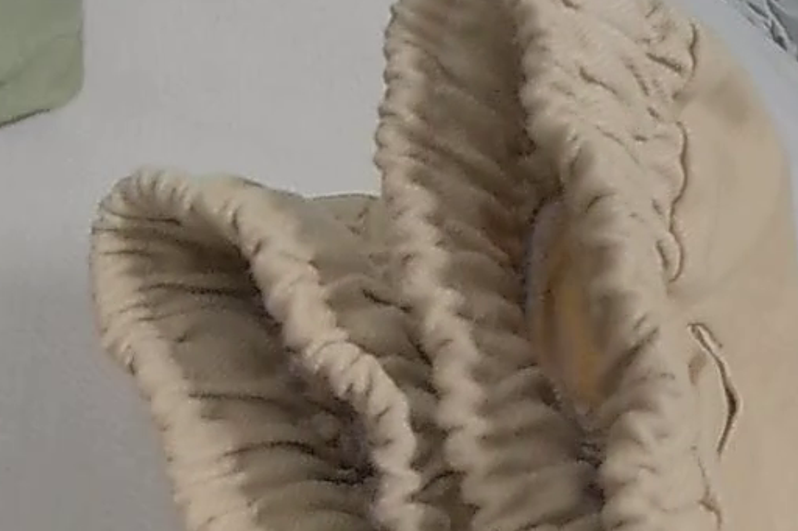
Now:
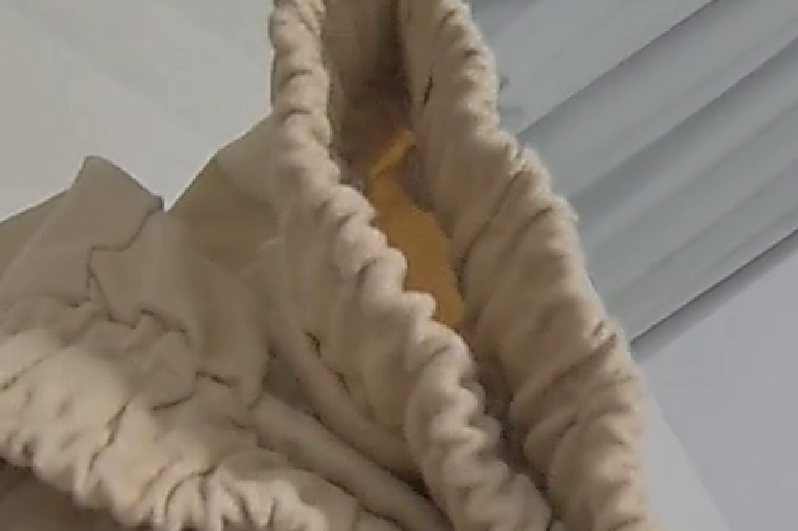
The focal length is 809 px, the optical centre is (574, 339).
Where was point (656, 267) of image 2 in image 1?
out of view
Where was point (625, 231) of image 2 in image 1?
out of view
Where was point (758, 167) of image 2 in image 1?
out of view
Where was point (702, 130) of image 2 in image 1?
out of view
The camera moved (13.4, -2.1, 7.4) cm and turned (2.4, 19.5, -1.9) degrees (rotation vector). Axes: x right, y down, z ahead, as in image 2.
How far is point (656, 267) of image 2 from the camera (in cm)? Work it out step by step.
Match in image 1: out of view, so can't triangulate
Depth ≈ 207.9 cm
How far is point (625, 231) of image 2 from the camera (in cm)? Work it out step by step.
Match in image 1: out of view, so can't triangulate
Depth ≈ 194.3 cm
